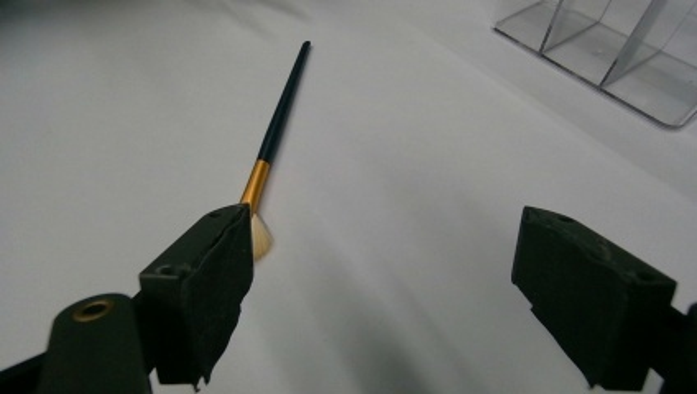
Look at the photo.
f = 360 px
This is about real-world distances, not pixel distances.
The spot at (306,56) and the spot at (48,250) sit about 18.4 cm from each other.
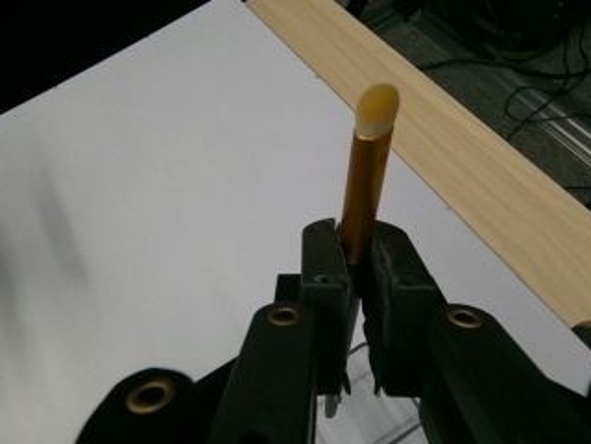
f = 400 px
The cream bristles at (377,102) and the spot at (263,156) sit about 32.6 cm from each other.
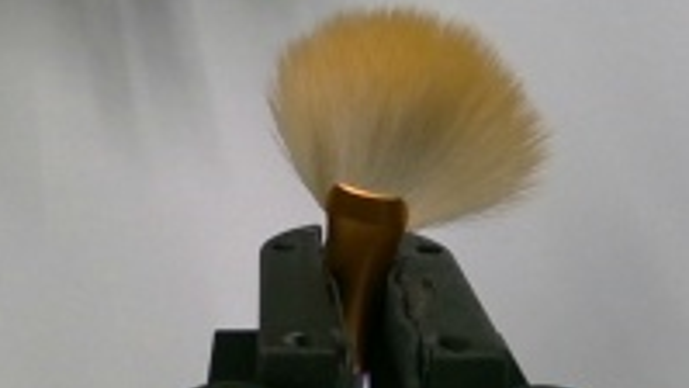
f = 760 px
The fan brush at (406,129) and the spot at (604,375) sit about 15.7 cm from each other.
